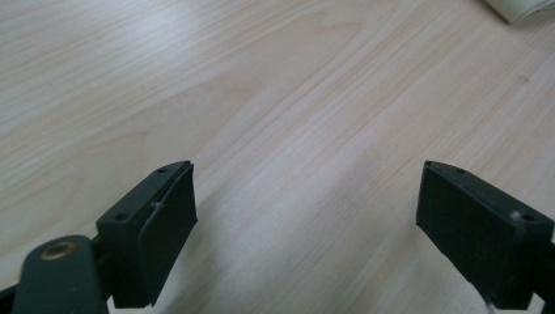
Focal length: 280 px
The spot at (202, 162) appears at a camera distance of 12.1 centimetres.
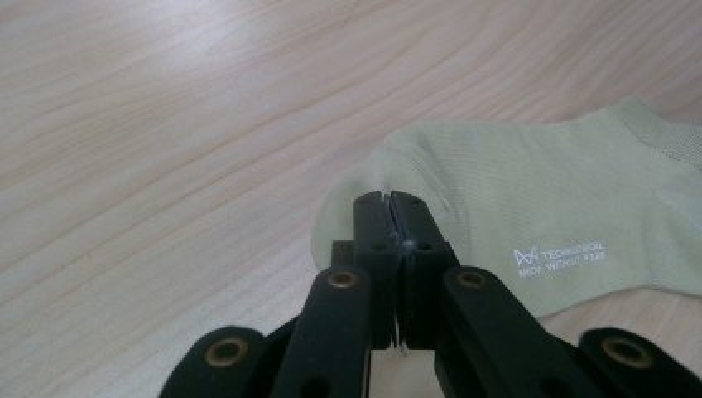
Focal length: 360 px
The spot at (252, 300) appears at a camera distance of 13.0 centimetres.
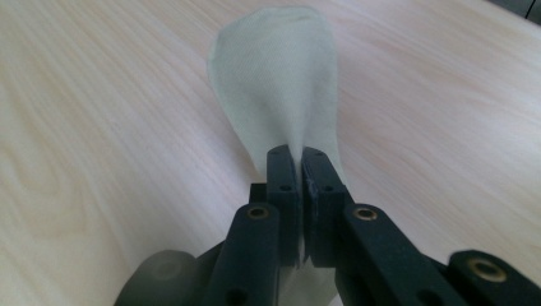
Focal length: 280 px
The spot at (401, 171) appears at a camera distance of 16.3 centimetres.
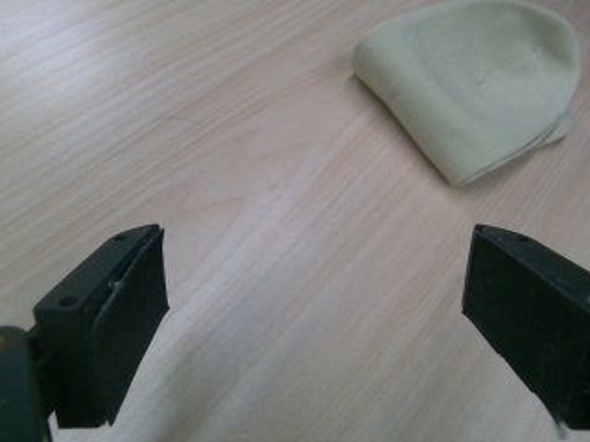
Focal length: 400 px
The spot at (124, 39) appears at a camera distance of 19.6 centimetres.
